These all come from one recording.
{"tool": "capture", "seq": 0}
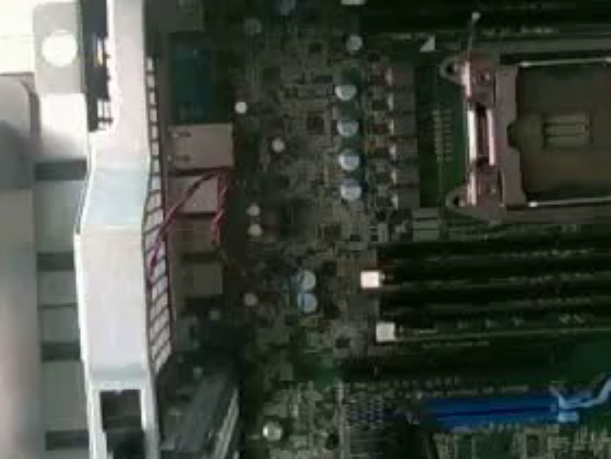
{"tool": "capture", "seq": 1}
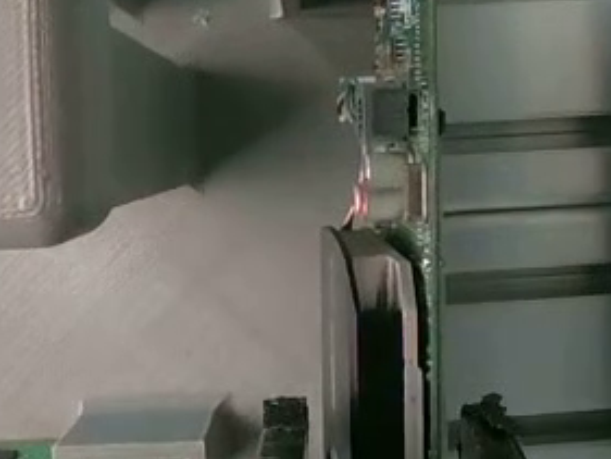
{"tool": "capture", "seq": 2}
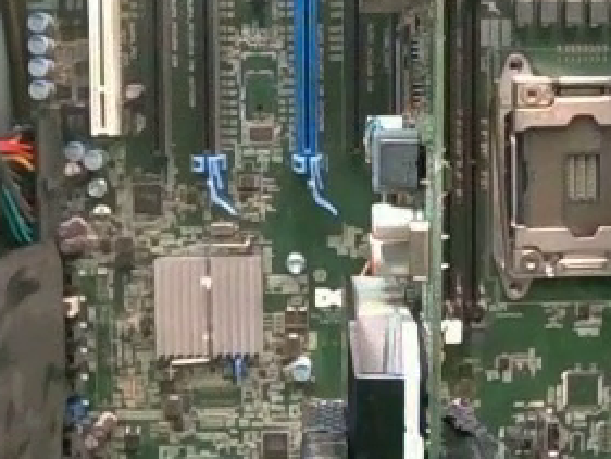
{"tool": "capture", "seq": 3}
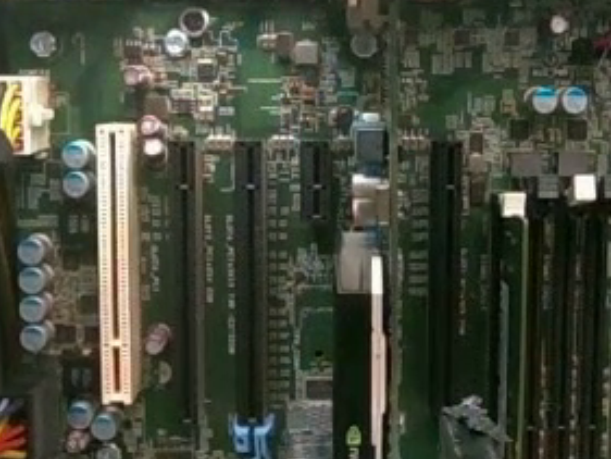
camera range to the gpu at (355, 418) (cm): 20.1
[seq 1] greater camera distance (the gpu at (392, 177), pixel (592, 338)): pixel (592, 338)
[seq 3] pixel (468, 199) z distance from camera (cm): 27.2
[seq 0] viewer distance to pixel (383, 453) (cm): 37.0
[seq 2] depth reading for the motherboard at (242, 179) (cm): 35.9
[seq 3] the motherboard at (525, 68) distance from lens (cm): 26.6
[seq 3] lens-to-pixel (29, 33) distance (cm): 26.7
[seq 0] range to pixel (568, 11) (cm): 34.8
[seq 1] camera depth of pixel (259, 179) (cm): 22.2
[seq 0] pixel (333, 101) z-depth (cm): 35.5
